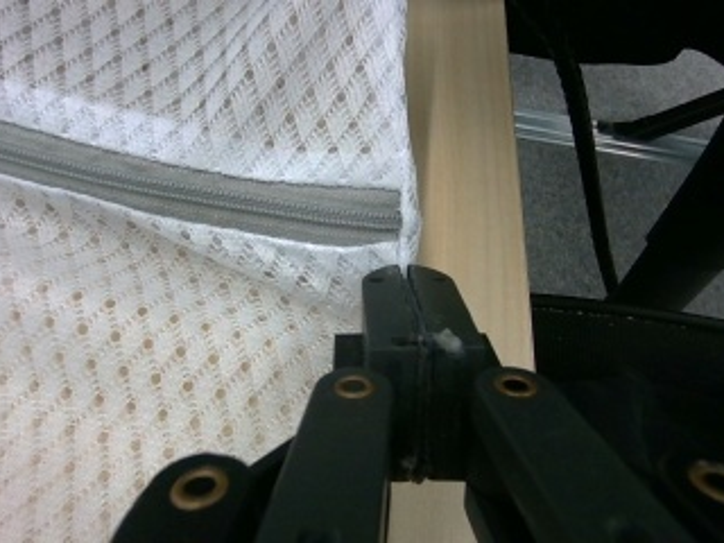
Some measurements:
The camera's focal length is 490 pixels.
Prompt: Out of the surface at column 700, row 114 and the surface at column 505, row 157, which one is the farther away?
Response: The surface at column 700, row 114, by depth.

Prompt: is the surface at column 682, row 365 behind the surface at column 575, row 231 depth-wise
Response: no

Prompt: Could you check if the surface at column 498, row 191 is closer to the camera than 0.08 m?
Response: no

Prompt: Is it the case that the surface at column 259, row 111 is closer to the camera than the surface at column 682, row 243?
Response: yes

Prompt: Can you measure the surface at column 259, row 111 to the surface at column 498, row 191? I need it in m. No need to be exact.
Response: That's roughly 0.08 m.

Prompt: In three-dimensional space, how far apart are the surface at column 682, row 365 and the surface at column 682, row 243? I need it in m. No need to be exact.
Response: Just about 0.07 m.

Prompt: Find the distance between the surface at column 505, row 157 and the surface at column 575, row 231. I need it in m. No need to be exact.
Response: roughly 0.87 m

